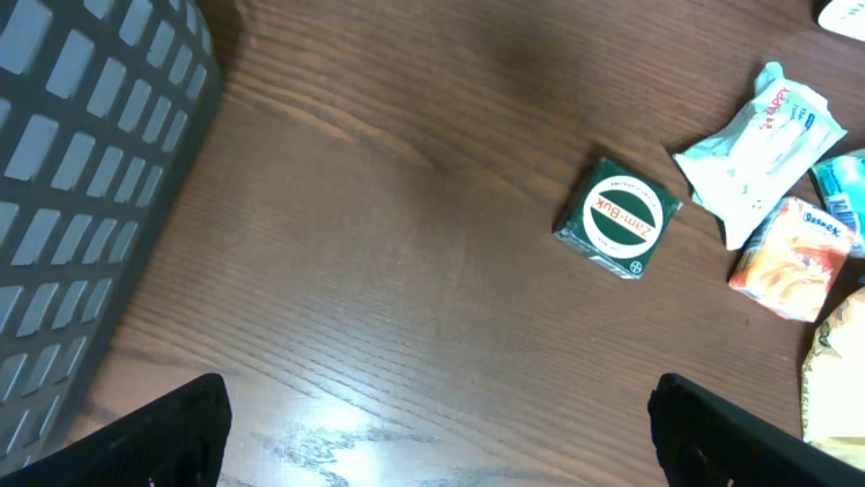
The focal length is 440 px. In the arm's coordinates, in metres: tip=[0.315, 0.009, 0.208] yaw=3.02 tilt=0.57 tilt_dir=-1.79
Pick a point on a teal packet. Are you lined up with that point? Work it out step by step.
Teal packet: pixel (839, 173)
Going straight down, the gripper lands at: (415, 325)
Gap right in the image ~ 0.301 m
Gap up in the image ~ 0.109 m
Image right, in the arm's axes = (cos(yaw), sin(yaw)) = (cos(3.02), sin(3.02)) = (-0.993, 0.121)
Image up, in the arm's axes = (-sin(yaw), cos(yaw)) = (-0.121, -0.993)
Move = gap right * image right + gap up * image up = 0.301 * (-0.993, 0.121) + 0.109 * (-0.121, -0.993) = (-0.312, -0.072) m
Target = tip + move = (0.315, 0.009) + (-0.312, -0.072) = (0.003, -0.063) m
Distance to move = sqrt((-0.312)**2 + (-0.072)**2) = 0.320 m
Lined up (within 0.02 m)? 0.320 >= 0.02, so no
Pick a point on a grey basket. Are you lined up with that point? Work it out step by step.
Grey basket: pixel (110, 72)
Going straight down, the gripper lands at: (415, 325)
Gap right in the image ~ -0.138 m
Gap up in the image ~ 0.118 m
Image right, in the arm's axes = (cos(yaw), sin(yaw)) = (cos(3.02), sin(3.02)) = (-0.993, 0.121)
Image up, in the arm's axes = (-sin(yaw), cos(yaw)) = (-0.121, -0.993)
Move = gap right * image right + gap up * image up = -0.138 * (-0.993, 0.121) + 0.118 * (-0.121, -0.993) = (0.123, -0.134) m
Target = tip + move = (0.315, 0.009) + (0.123, -0.134) = (0.438, -0.125) m
Distance to move = sqrt(0.123**2 + (-0.134)**2) = 0.182 m
Lined up (within 0.02 m)? 0.182 >= 0.02, so no
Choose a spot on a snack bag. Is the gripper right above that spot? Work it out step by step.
Snack bag: pixel (794, 256)
Going straight down, the gripper lands at: (415, 325)
Gap right in the image ~ 0.257 m
Gap up in the image ~ 0.050 m
Image right, in the arm's axes = (cos(yaw), sin(yaw)) = (cos(3.02), sin(3.02)) = (-0.993, 0.121)
Image up, in the arm's axes = (-sin(yaw), cos(yaw)) = (-0.121, -0.993)
Move = gap right * image right + gap up * image up = 0.257 * (-0.993, 0.121) + 0.050 * (-0.121, -0.993) = (-0.261, -0.019) m
Target = tip + move = (0.315, 0.009) + (-0.261, -0.019) = (0.054, -0.010) m
Distance to move = sqrt((-0.261)**2 + (-0.019)**2) = 0.262 m
Lined up (within 0.02 m)? 0.262 >= 0.02, so no
